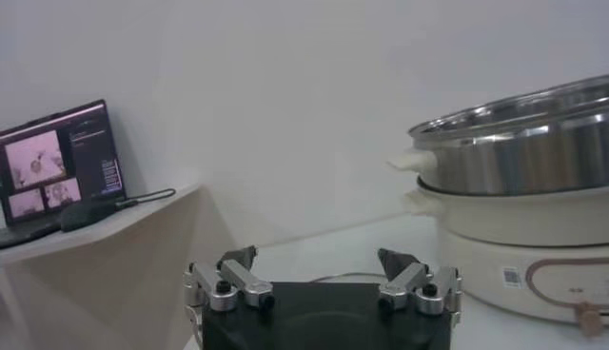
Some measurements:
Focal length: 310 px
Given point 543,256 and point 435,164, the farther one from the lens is point 435,164.
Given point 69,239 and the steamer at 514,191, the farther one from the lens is point 69,239.
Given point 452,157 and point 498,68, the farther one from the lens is point 498,68.
